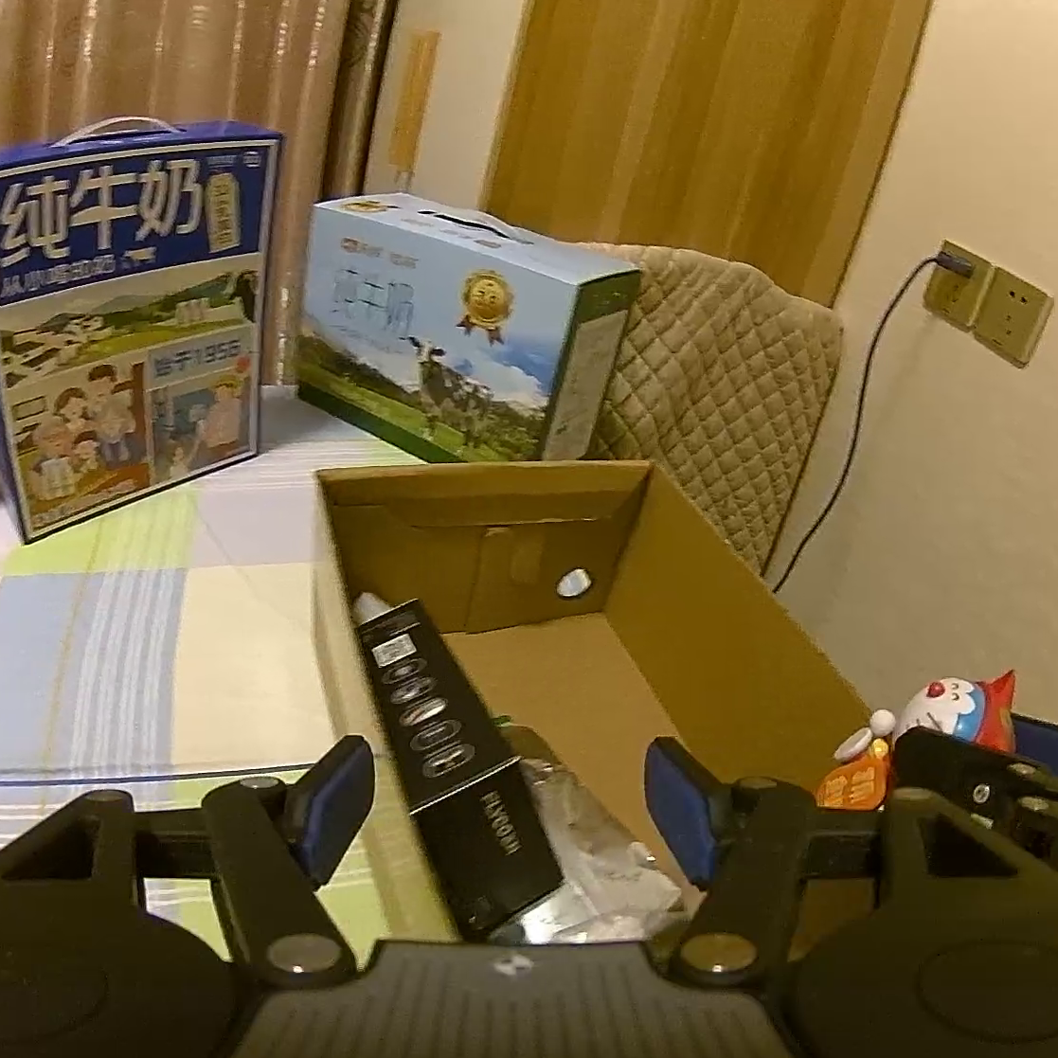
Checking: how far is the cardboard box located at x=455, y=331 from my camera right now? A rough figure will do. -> Somewhere near 55 centimeters.
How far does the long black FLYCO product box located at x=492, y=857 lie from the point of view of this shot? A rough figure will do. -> The camera is 24 centimeters from the long black FLYCO product box located at x=492, y=857.
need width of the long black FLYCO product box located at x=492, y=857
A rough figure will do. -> Close to 4 centimeters.
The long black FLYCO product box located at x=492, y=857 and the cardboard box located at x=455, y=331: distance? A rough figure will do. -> Estimated: 43 centimeters.
